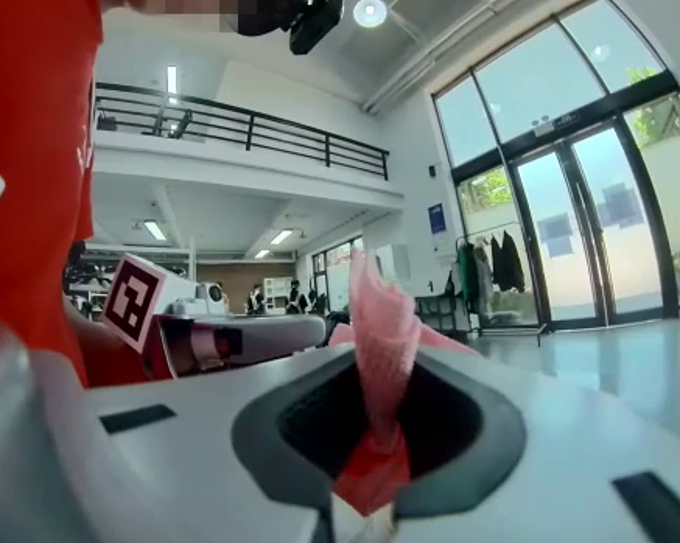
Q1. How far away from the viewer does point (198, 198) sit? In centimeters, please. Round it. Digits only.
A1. 330

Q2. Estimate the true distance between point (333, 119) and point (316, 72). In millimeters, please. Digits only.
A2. 1048

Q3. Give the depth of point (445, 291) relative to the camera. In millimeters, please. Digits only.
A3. 3187

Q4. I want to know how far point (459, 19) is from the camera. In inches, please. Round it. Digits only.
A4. 76

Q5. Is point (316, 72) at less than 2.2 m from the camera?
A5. No

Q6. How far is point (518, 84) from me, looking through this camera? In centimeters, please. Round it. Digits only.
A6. 205

